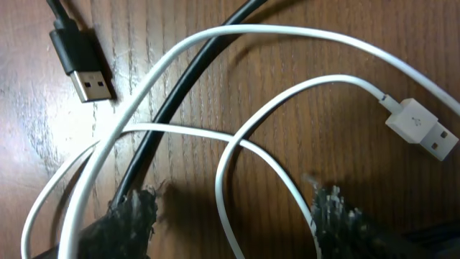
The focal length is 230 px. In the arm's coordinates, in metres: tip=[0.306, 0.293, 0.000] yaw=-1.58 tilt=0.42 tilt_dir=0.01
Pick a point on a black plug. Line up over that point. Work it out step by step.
Black plug: pixel (83, 61)
Spot straight below the gripper: (227, 207)
Gap right in the image ≈ -0.061 m
Gap up in the image ≈ 0.061 m
Image right, in the arm's axes = (cos(yaw), sin(yaw)) = (cos(-1.58), sin(-1.58)) = (-0.009, -1.000)
Image up, in the arm's axes = (-sin(yaw), cos(yaw)) = (1.000, -0.009)
Move = gap right × image right + gap up × image up = -0.061 × (-0.009, -1.000) + 0.061 × (1.000, -0.009) = (0.062, 0.060) m
Target = tip + move = (0.306, 0.293) + (0.062, 0.060) = (0.368, 0.353) m
Distance to move = √(0.062² + 0.060²) = 0.086 m
Lined up before the move (within 0.02 m)? 0.086 ≥ 0.02, so no
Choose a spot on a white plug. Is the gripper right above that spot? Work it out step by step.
White plug: pixel (420, 129)
Spot straight below the gripper: (227, 207)
Gap right in the image ≈ 0.079 m
Gap up in the image ≈ 0.035 m
Image right, in the arm's axes = (cos(yaw), sin(yaw)) = (cos(-1.58), sin(-1.58)) = (-0.009, -1.000)
Image up, in the arm's axes = (-sin(yaw), cos(yaw)) = (1.000, -0.009)
Move = gap right × image right + gap up × image up = 0.079 × (-0.009, -1.000) + 0.035 × (1.000, -0.009) = (0.034, -0.079) m
Target = tip + move = (0.306, 0.293) + (0.034, -0.079) = (0.340, 0.214) m
Distance to move = √(0.034² + (-0.079)²) = 0.086 m
Lined up (within 0.02 m)? 0.086 ≥ 0.02, so no
